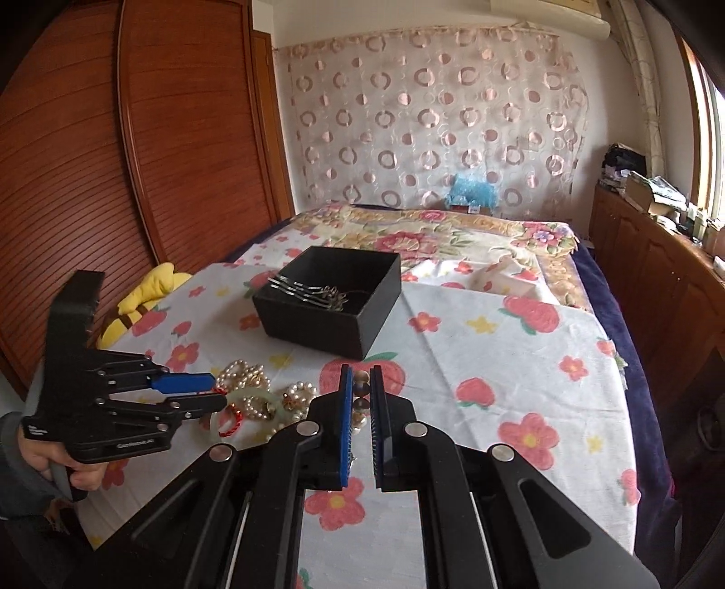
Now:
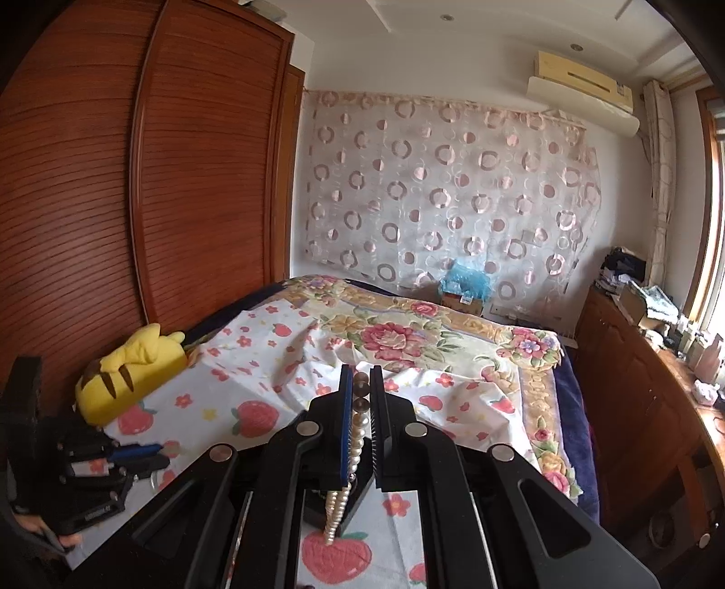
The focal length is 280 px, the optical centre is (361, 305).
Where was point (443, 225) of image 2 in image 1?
[437, 143]
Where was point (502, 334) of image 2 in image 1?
[513, 228]
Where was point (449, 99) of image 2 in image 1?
[417, 27]
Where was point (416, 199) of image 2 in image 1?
[405, 123]
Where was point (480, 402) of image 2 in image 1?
[503, 276]
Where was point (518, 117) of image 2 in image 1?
[488, 32]
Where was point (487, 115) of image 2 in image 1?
[457, 35]
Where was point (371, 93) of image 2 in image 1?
[340, 37]
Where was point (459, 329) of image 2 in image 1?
[470, 228]
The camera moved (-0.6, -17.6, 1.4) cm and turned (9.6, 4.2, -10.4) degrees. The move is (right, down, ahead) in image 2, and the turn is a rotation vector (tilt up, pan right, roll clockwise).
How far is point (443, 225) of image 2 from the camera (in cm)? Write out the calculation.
Match in image 1: (437, 143)
Lens distortion: too large to triangulate
Depth by eye ≈ 189.8 cm
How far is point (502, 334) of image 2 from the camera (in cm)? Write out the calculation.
Match in image 1: (513, 228)
Lens distortion: too large to triangulate
Depth by eye ≈ 121.4 cm
